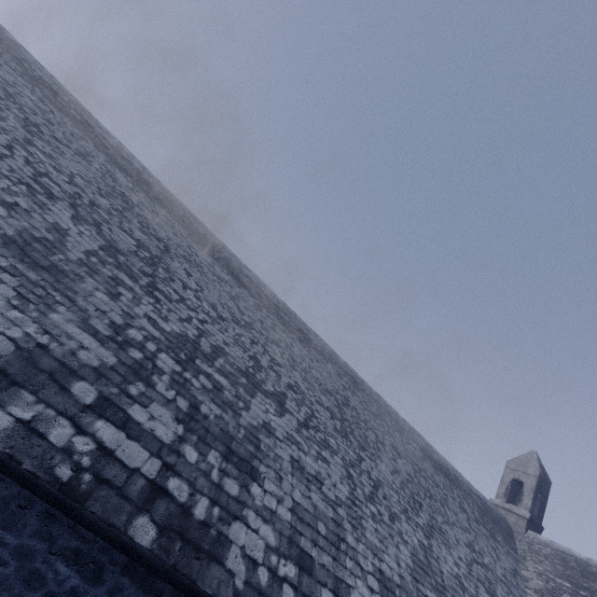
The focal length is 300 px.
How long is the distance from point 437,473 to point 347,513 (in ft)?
25.3

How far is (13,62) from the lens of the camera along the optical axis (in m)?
9.14

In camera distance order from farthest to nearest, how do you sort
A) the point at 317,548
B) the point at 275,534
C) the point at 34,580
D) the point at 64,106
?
1. the point at 64,106
2. the point at 317,548
3. the point at 275,534
4. the point at 34,580

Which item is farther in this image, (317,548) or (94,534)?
(317,548)

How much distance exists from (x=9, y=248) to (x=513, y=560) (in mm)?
18753

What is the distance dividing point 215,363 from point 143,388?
194cm

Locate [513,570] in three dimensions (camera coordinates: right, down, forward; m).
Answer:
(8.09, 10.23, 11.23)

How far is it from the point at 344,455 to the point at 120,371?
236 inches

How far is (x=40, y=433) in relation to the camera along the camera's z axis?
138 inches

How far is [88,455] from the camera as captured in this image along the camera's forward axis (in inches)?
146

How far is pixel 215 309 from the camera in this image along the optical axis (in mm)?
8273

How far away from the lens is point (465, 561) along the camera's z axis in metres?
9.01

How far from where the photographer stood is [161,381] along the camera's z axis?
17.2 ft

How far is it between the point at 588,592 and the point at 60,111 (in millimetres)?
24071

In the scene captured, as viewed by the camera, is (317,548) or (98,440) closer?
(98,440)

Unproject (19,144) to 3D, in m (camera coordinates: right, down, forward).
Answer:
(-6.32, -3.49, 6.75)

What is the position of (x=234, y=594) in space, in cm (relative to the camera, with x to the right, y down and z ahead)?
(-83, 384, 388)

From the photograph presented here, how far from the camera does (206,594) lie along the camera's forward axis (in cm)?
367

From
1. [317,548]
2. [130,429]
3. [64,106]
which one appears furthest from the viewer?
[64,106]

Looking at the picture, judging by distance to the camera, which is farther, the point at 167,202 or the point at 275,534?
the point at 167,202

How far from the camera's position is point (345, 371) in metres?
12.4

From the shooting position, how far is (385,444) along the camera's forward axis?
411 inches

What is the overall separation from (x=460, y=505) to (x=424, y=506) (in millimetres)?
3634
